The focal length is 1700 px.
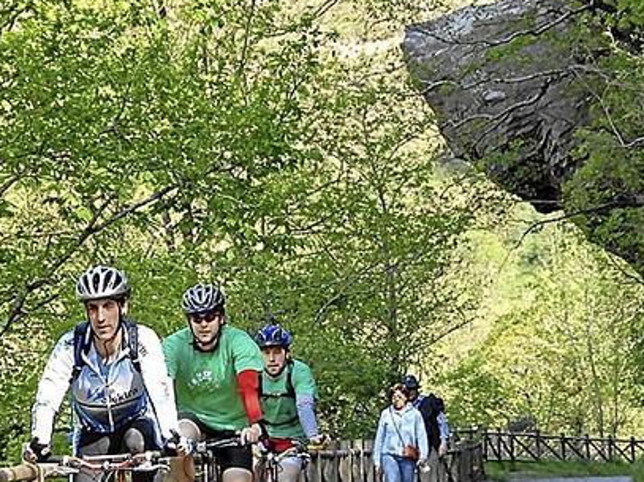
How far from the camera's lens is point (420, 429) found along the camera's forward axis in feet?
74.2

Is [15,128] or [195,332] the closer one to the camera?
[195,332]

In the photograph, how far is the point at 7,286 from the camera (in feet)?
60.3

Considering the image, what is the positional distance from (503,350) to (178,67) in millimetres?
55287

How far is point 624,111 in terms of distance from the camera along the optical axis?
3028cm

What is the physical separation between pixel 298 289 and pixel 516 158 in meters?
9.15

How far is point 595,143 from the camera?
30315 mm

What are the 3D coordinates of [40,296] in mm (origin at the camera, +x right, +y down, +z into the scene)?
(-3177, 624, 19141)

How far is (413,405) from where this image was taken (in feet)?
75.4

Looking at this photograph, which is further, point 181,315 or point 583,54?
point 583,54

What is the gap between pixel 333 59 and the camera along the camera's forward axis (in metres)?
32.6

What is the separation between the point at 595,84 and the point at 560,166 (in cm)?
379

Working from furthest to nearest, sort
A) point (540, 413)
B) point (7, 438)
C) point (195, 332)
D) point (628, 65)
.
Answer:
point (540, 413), point (628, 65), point (7, 438), point (195, 332)

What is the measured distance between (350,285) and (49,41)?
46.8 ft

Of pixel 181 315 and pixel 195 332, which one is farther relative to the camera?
pixel 181 315

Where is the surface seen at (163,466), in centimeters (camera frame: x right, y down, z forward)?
(-83, 118, 886)

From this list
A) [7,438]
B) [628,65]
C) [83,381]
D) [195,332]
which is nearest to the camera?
[83,381]

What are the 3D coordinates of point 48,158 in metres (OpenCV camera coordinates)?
(-2.98, -0.89, 18.49)

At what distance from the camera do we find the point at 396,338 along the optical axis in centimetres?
3415

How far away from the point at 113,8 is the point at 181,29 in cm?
654

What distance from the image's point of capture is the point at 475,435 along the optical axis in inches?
1742

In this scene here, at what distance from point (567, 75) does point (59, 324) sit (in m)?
18.5

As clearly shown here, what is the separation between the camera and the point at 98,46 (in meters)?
18.5
